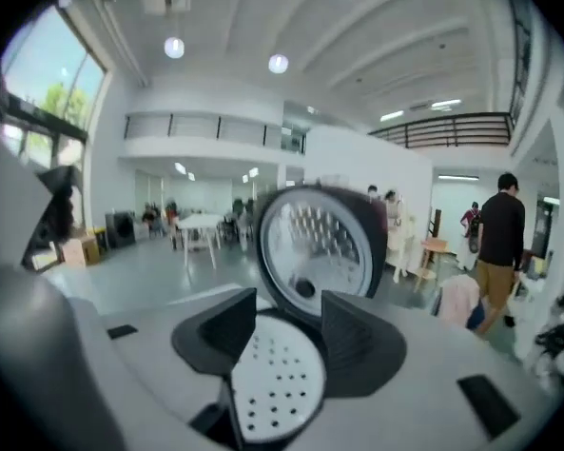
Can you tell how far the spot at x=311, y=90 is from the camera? I'd estimate 15.2 ft.
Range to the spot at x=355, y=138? Estimated at 9.5 ft.
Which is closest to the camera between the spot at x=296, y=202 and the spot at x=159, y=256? The closer one is the spot at x=296, y=202.
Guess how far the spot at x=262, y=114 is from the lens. That's 14.1 ft.
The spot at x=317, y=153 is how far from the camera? Estimated at 14.0 ft.
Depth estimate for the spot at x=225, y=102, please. It's 12.2 ft away.
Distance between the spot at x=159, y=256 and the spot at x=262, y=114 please Looks like 17.3 ft.
